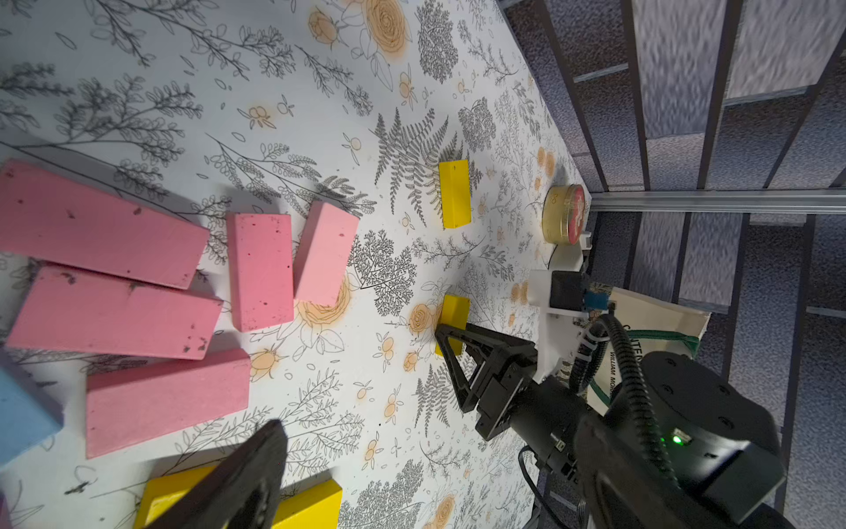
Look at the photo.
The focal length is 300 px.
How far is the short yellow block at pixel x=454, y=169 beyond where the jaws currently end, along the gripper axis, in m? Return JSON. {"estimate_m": 0.224}
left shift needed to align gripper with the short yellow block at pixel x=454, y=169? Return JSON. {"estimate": false}
